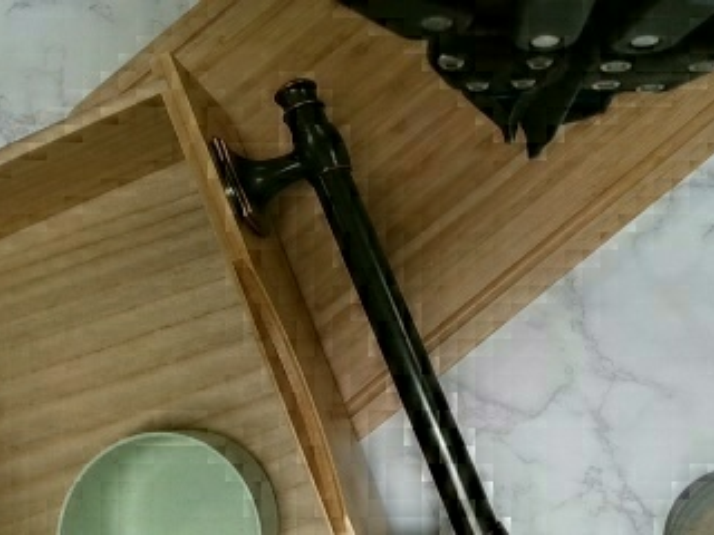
In the real scene, pixel (431, 110) and pixel (61, 177) are separated by 0.223 metres, point to point.
In the real scene, pixel (150, 36) and pixel (150, 179) are separated by 0.110 metres, point to point.
In the real scene, pixel (219, 168) and pixel (442, 255) are separated by 0.148 metres, point to point.
